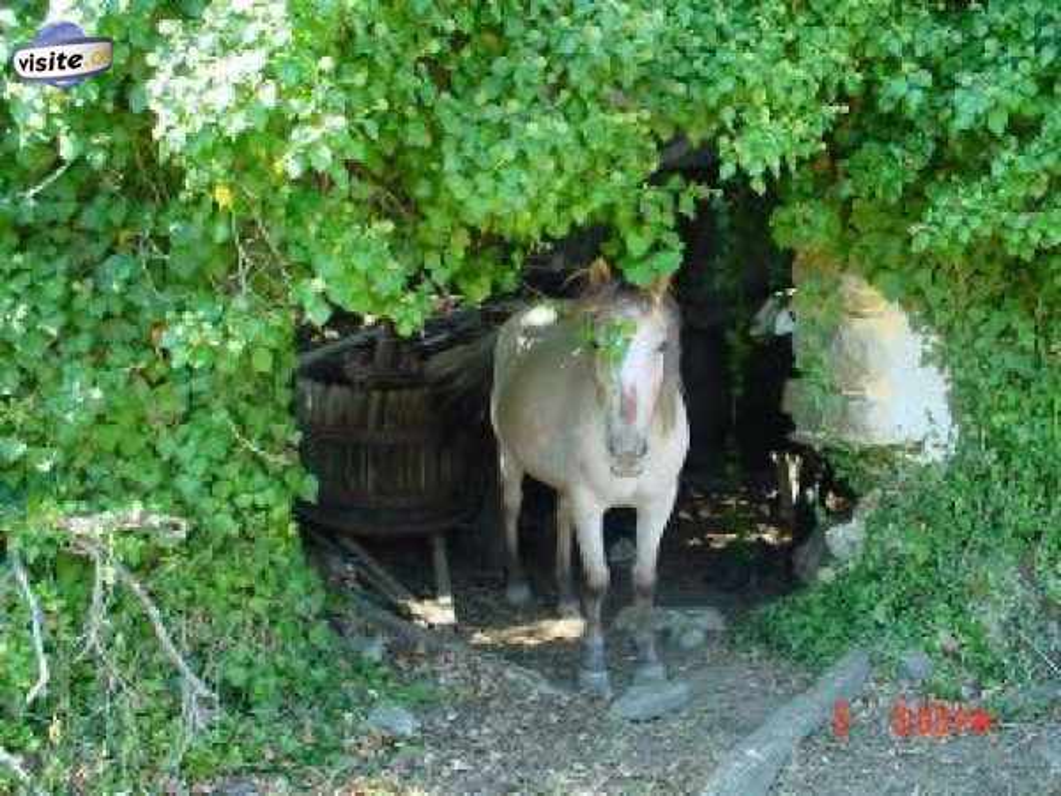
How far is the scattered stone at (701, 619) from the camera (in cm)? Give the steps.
Edge pixels: (682, 619), (725, 619)
Actual size ≈ 23.0 cm
Apparent size = 725 - 682 = 43 px
Focal length ≈ 1450 px
Depth = focal length · actual size / apparent size = 1450 · 23.0 / 43 = 775.6 cm
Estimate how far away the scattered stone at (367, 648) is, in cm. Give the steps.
Edge pixels: (349, 648), (386, 648)
Actual size ≈ 17.9 cm
Apparent size = 386 - 349 = 37 px
Depth = focal length · actual size / apparent size = 1450 · 17.9 / 37 = 701.5 cm
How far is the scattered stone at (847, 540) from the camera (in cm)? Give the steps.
Edge pixels: (826, 546), (865, 524)
Actual size ≈ 22.9 cm
Apparent size = √((865 - 826)² + (546 - 524)²) = 45 px
Depth = focal length · actual size / apparent size = 1450 · 22.9 / 45 = 737.9 cm
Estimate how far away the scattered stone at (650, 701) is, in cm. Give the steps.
Edge pixels: (610, 706), (690, 696)
Actual size ≈ 36.9 cm
Apparent size = √((690 - 610)² + (706 - 696)²) = 81 px
Depth = focal length · actual size / apparent size = 1450 · 36.9 / 81 = 660.6 cm
